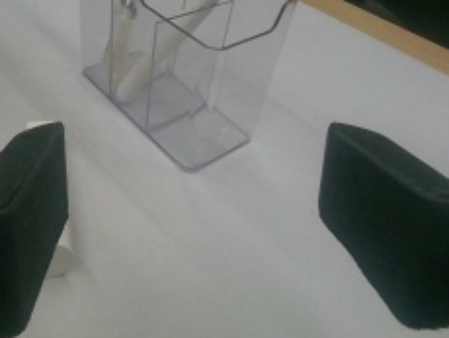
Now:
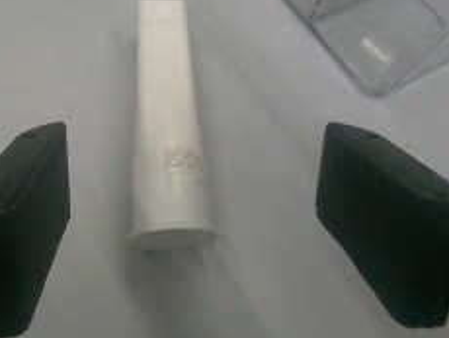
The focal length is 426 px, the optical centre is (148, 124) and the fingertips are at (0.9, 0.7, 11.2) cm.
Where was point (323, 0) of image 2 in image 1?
[155, 118]
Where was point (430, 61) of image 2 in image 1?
[225, 146]
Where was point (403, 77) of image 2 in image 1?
[208, 158]
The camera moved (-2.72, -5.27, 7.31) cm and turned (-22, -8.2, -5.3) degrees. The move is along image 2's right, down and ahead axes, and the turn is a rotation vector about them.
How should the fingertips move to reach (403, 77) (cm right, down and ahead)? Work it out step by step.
Same point in image 1: (208, 158)
Lens distortion: small
Corrected for the turn = (208, 158) rotated by (22, 8.2, 5.3) degrees = (281, -2)
Disparity in x = 281 - 403 = -122 px
Pixels from centre = 281 - 148 = 133 px
Depth = (focal length · move right - pixels from centre · move ahead) / disparity = (426 · (-2.72) - 133 · 7.31) / (-122) = (-1158.72 - 972.23) / (-122) = -2130.95 / (-122) = 17.5 cm
Right of the camera = (x - centre x) · depth / focal length = (403 - 148) · 17.5 / 426 = 10.5 cm
Down from the camera = (y - centre y) · depth / focal length = (77 - 124) · 17.5 / 426 = -1.9 cm
Offset = (right, down, depth) - fingertips = (10.5, -1.9, 17.5) - (0.9, 0.7, 11.2) = (9.6, -2.6, 6.3) cm
Between the fingers? no
